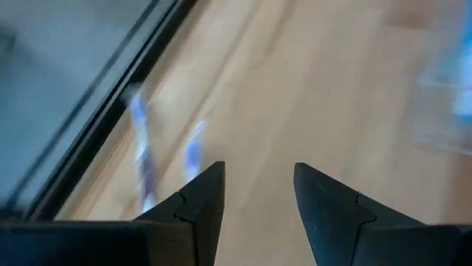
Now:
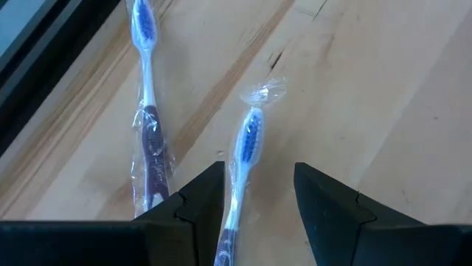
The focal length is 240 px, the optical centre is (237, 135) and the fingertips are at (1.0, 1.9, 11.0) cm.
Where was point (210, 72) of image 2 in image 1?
[175, 129]
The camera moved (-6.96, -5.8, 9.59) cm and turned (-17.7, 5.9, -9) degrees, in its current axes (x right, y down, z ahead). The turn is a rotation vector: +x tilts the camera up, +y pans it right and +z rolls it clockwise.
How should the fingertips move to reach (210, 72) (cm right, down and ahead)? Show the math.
In image 1: (175, 129)
Lens distortion: small
With the camera's turn undone = (175, 129) rotated by (17.7, -5.9, 9) degrees = (151, 37)
Shift in x = 151 - 210 = -59 px
Pixels from centre = 151 - 237 = -86 px
Depth = (focal length * move right - pixels from centre * move ahead) / shift = (240 * (-6.96) - (-86) * 9.59) / (-59) = (-1670.4 - (-824.74)) / (-59) = -845.66 / (-59) = 14.3 cm
Right of the camera = (x - centre x) * depth / focal length = (210 - 237) * 14.3 / 240 = -1.6 cm
Down from the camera = (y - centre y) * depth / focal length = (72 - 135) * 14.3 / 240 = -3.8 cm
From the fingertips = (right, down, depth) - fingertips = (-1.6, -3.8, 14.3) - (1.0, 1.9, 11.0) = (-2.6, -5.7, 3.3) cm
Would the fingertips close on that exact spot? no
